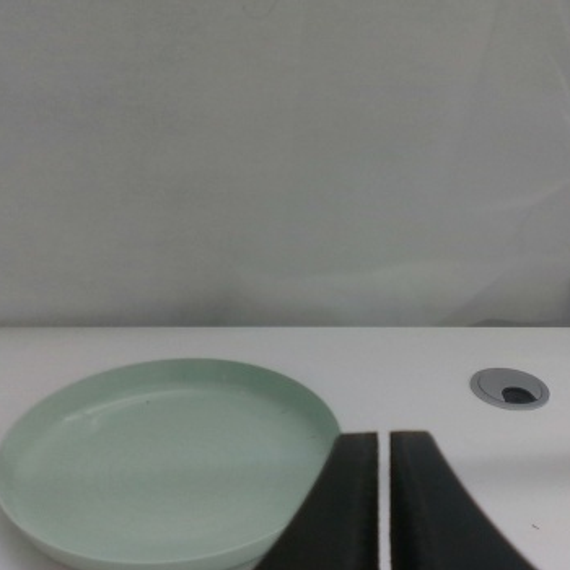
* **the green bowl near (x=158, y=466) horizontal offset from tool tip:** 12 centimeters left.
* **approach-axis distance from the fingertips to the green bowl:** 26 centimeters.
